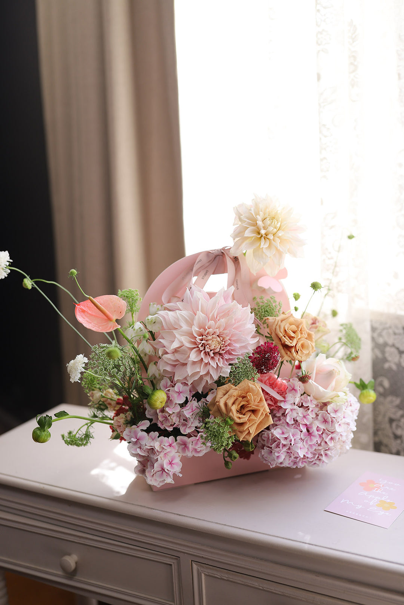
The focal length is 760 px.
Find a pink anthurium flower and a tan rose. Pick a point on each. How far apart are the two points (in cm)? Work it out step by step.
Pink anthurium flower: pixel (100, 312), depth ≈ 102.8 cm
Tan rose: pixel (241, 408), depth ≈ 99.2 cm
Gap across the image ≈ 22.7 cm
Depth gap = 102.8 − 99.2 = 3.6 cm
Straight-line distance = √(gap across the image² + depth gap²) = √(22.7² + 3.6²) = 23.0 cm
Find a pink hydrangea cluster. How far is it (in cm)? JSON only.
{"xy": [308, 429], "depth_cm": 104.3}
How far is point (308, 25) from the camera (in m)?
1.337
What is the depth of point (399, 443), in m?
1.374
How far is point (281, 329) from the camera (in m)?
1.030
